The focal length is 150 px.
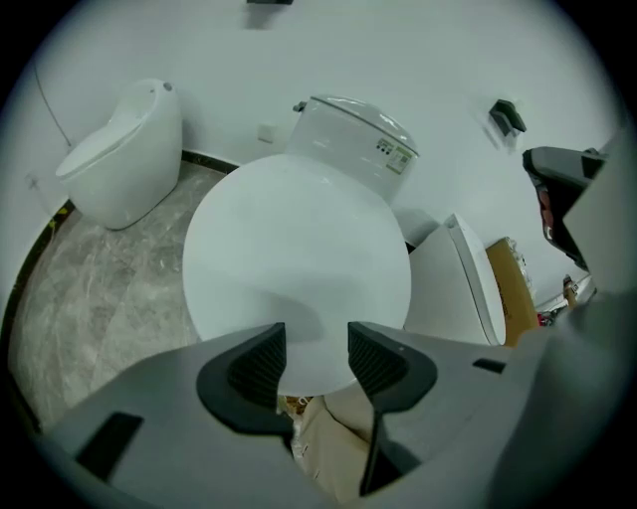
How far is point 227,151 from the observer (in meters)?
0.758

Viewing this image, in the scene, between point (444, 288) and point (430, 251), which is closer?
point (444, 288)

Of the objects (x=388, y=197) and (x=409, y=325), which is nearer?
(x=388, y=197)

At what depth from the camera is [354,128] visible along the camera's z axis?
1.159 feet

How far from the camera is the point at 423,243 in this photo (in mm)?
842

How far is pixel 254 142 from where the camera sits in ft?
2.303

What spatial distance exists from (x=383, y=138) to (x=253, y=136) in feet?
2.301

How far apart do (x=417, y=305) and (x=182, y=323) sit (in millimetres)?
1124

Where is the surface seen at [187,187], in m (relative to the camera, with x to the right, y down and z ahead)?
(-0.797, -0.396, 0.722)

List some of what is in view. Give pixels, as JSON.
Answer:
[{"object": "toilet lid", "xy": [300, 259]}]

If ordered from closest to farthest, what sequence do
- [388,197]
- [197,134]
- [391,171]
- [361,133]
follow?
1. [361,133]
2. [391,171]
3. [388,197]
4. [197,134]

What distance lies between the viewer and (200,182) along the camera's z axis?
0.774 m

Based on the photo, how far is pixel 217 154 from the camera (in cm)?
78.0

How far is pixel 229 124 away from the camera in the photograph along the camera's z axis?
0.625 meters

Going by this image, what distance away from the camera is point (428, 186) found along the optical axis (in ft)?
2.234

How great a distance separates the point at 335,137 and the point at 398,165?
204 millimetres

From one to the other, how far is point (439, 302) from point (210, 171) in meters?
1.590

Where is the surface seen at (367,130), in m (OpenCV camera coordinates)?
(0.147, -0.345, 0.350)
